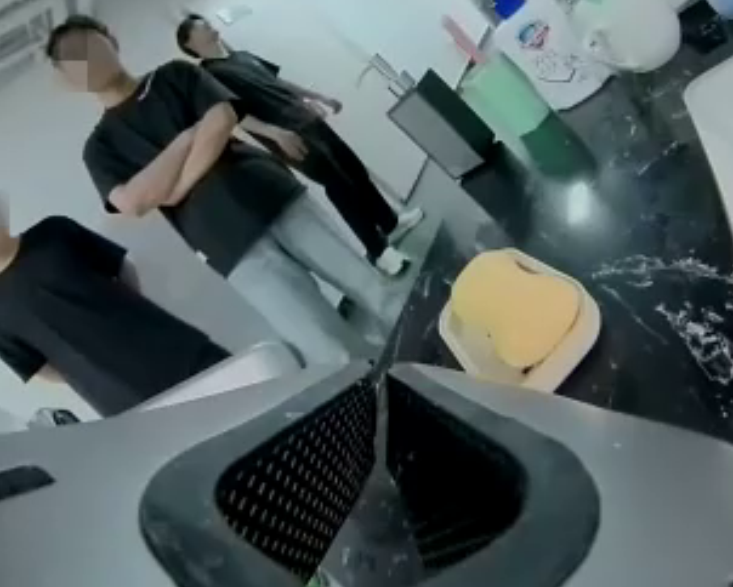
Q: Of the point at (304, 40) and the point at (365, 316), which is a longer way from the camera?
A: It's the point at (304, 40).
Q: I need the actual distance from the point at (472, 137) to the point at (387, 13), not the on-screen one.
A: Estimated: 3108mm.
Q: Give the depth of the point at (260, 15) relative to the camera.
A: The point at (260, 15) sits about 1950mm away.
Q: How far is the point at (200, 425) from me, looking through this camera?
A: I'd estimate 76mm.
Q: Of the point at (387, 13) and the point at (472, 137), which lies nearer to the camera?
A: The point at (472, 137) is closest.
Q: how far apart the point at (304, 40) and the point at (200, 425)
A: roughly 2717mm
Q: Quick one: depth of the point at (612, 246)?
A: That's 194mm.
